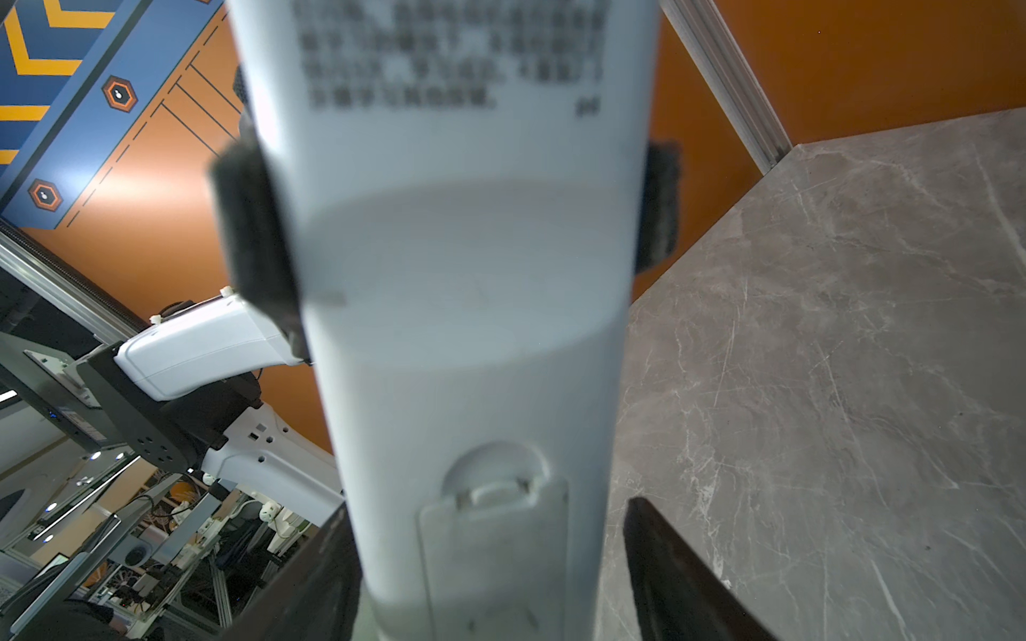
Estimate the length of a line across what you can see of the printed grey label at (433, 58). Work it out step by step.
Real size ≈ 3.1 cm
Endpoints: (303, 58), (602, 58)
Size in the image = 602 − 303 = 299 px
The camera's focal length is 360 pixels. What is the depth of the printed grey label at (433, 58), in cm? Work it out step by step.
Distance from the camera = focal length × real size ÷ size in the image = 360 × 3.1 ÷ 299 = 3.7 cm
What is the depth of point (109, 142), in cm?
55.0
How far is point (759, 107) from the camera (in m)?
0.623
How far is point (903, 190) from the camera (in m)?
0.394
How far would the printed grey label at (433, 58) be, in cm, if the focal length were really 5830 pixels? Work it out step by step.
Distance from the camera = focal length × real size ÷ size in the image = 5830 × 3.1 ÷ 299 = 60.4 cm
